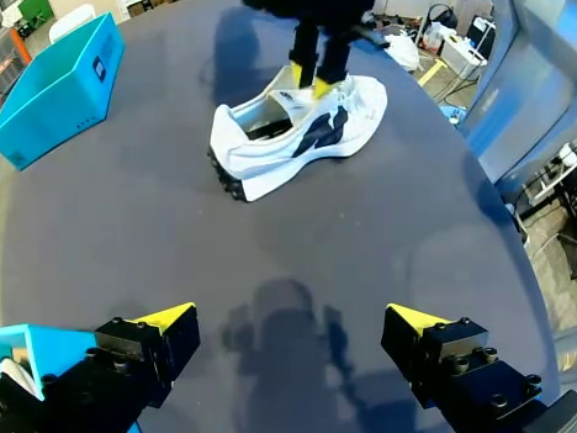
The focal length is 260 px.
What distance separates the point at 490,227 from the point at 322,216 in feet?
0.902

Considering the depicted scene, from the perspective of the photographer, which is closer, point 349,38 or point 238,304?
point 349,38

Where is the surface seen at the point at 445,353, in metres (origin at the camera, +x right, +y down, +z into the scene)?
(0.051, 0.045, 0.065)

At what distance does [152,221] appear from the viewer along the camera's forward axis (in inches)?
12.78

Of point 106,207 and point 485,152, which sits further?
point 485,152

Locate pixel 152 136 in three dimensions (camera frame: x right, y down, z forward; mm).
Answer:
(-232, -135, 385)

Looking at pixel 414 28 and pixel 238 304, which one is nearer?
pixel 238 304

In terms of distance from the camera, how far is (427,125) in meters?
0.399

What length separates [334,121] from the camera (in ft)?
1.018

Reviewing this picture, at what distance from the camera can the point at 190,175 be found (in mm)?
353

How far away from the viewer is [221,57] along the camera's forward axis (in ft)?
1.559

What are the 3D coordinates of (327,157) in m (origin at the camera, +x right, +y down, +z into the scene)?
(0.056, -0.085, 0.365)

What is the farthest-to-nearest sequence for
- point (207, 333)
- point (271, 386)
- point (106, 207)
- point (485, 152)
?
point (485, 152)
point (106, 207)
point (207, 333)
point (271, 386)

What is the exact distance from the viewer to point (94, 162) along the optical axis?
14.46 inches

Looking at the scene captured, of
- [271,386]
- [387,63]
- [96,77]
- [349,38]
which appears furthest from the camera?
[387,63]

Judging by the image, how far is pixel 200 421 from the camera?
0.224 m

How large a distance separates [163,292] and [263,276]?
0.420 feet

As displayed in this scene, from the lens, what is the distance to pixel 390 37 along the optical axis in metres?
1.491

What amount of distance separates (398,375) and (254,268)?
22.0cm

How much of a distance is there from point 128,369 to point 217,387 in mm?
245

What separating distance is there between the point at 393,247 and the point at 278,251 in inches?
5.76

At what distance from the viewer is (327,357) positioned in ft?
0.855

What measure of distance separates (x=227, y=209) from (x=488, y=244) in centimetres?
38.8
